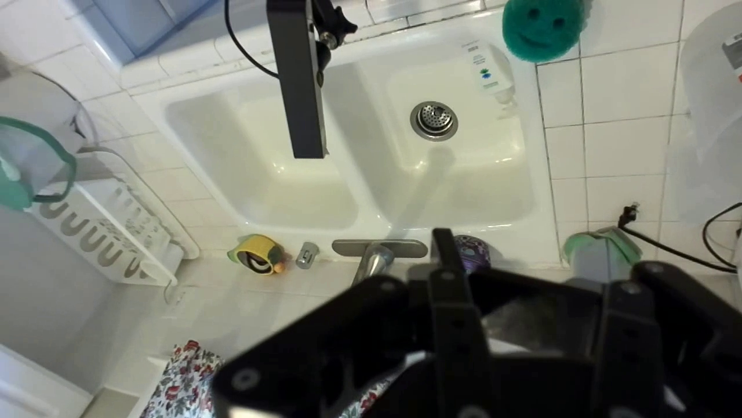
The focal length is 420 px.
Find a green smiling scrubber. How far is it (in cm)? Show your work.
Pixel: (541, 25)
Opposite edges: (502, 31), (581, 31)
Size in the image = 581 - 502 = 79 px
Physical size ≈ 9.5 cm
Depth = focal length · physical size / size in the image = 420 · 9.5 / 79 = 50.5 cm
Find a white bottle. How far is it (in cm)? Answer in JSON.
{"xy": [490, 69], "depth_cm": 79.8}
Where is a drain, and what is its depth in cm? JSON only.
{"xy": [435, 121], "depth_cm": 100.4}
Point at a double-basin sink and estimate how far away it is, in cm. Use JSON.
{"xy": [492, 192], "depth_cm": 96.1}
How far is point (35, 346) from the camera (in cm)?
128.5
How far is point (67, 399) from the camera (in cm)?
111.0
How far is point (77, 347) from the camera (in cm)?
134.9
